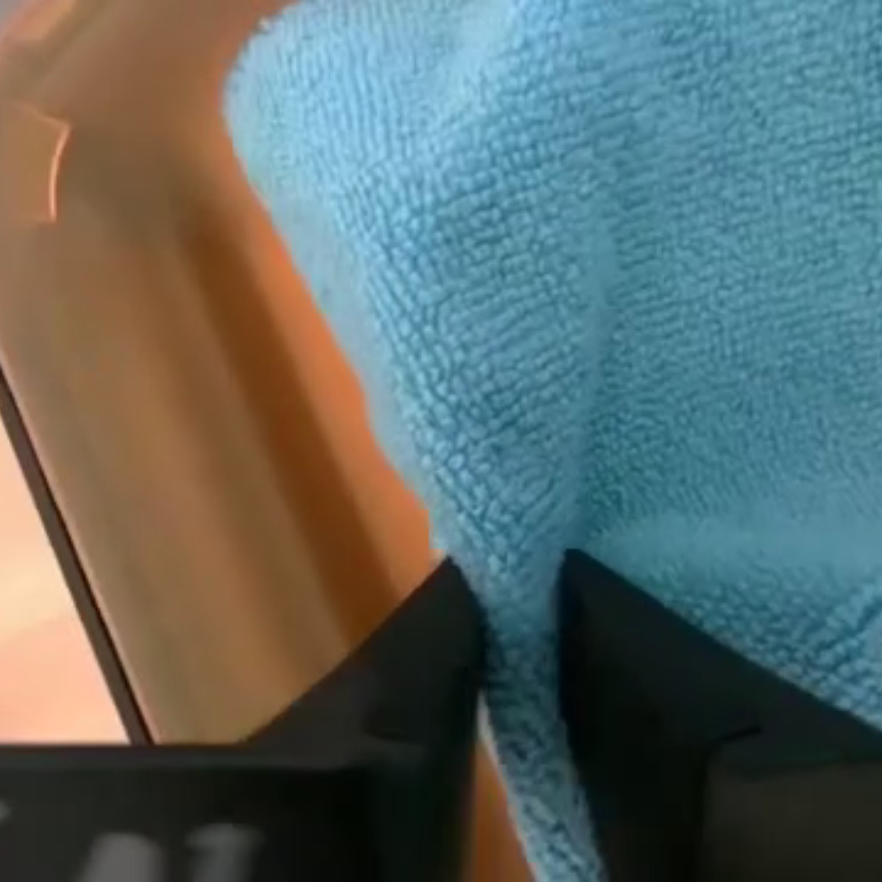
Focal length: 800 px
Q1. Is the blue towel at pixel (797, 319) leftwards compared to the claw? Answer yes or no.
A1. No.

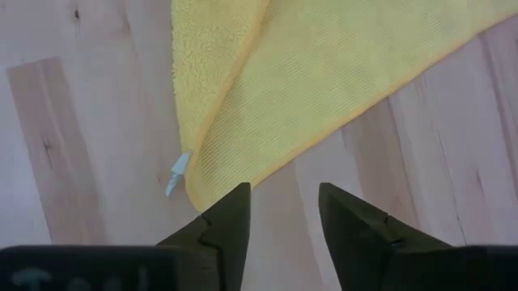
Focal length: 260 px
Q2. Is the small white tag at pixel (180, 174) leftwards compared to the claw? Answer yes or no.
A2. Yes.

